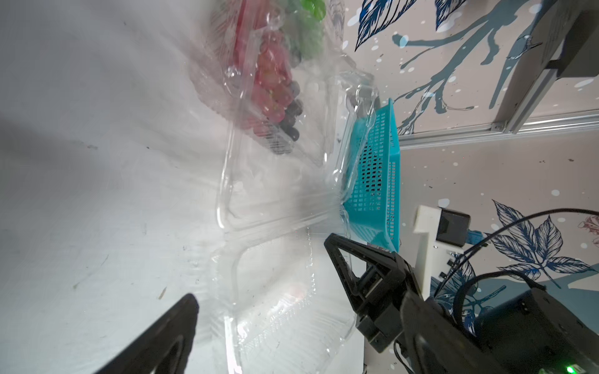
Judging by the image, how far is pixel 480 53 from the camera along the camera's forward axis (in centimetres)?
46.9

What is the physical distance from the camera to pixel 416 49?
48.0 centimetres

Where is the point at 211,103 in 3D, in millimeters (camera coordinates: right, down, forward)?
(-81, -70, 197)

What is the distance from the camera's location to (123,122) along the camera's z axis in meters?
0.138

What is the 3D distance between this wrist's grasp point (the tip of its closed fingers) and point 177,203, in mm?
126

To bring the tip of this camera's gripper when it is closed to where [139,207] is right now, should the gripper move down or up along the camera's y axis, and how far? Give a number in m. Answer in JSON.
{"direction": "up", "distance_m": 0.035}

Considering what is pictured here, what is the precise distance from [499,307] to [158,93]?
0.338m

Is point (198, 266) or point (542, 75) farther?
point (542, 75)

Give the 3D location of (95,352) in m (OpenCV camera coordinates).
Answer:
(-0.120, 0.094, 0.124)

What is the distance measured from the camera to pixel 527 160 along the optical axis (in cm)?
61.3

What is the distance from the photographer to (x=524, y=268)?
54.3 centimetres

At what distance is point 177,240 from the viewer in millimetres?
167

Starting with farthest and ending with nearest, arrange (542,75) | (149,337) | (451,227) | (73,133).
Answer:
(542,75)
(451,227)
(73,133)
(149,337)

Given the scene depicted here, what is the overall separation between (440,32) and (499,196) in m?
0.480

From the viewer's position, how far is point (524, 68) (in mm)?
484

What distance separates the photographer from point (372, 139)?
534 mm

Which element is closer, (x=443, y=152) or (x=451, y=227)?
(x=451, y=227)

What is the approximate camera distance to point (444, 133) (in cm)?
73.4

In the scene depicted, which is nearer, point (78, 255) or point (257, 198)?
point (78, 255)

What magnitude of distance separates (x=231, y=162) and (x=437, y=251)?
0.227 metres

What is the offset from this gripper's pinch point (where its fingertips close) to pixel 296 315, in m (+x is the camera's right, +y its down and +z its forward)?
(-0.003, 0.138, 0.222)

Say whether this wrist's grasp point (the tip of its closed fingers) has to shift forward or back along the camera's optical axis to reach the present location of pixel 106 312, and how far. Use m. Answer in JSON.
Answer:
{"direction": "forward", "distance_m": 0.034}

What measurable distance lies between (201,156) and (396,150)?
2.228 feet

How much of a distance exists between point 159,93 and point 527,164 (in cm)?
89.3

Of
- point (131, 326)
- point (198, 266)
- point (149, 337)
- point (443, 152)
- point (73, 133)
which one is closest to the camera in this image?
point (149, 337)

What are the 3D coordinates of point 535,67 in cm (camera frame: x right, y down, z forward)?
(54.1, -24.8, 47.9)

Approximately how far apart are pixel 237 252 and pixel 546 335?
258mm
